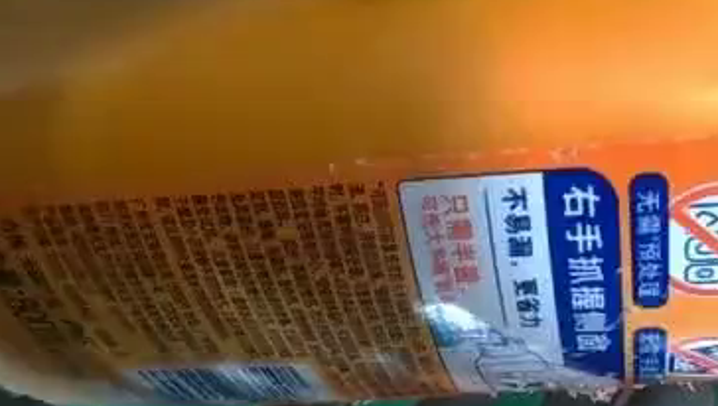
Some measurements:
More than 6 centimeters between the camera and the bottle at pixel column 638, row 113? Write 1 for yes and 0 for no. 1
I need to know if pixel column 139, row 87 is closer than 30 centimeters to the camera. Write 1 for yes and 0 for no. 1
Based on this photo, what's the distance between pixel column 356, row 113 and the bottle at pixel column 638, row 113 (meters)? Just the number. 0.034
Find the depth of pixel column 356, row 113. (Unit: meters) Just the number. 0.107
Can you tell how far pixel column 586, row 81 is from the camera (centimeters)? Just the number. 10.1
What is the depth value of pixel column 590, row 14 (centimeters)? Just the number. 10.0
